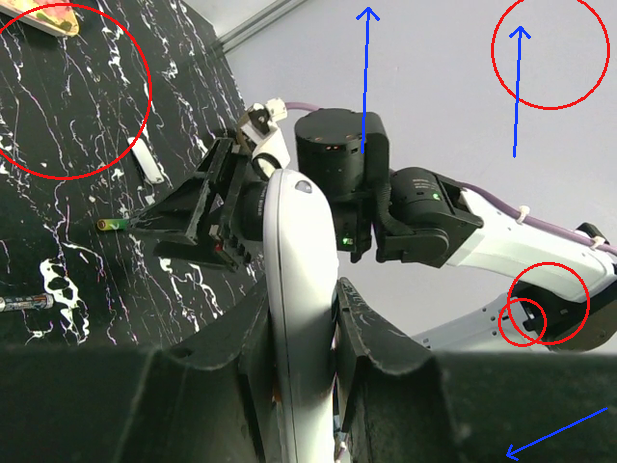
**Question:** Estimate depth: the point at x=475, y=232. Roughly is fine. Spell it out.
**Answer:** thirty-two centimetres

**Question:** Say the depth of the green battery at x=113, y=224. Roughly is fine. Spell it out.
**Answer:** thirty-seven centimetres

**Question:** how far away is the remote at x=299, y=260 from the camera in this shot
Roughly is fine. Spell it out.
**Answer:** ten centimetres

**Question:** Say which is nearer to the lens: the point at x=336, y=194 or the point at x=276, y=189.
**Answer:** the point at x=276, y=189

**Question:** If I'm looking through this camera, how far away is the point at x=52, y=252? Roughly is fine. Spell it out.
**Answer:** thirty centimetres

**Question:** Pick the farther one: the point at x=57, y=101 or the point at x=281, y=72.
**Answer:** the point at x=281, y=72

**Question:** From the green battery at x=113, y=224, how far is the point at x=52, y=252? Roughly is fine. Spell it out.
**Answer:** seven centimetres

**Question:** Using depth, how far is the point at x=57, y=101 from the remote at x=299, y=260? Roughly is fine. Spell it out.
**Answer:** thirty-nine centimetres

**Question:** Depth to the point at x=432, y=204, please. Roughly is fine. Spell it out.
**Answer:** thirty centimetres

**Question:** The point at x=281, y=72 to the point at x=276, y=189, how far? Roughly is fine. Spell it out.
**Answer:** eighty-eight centimetres

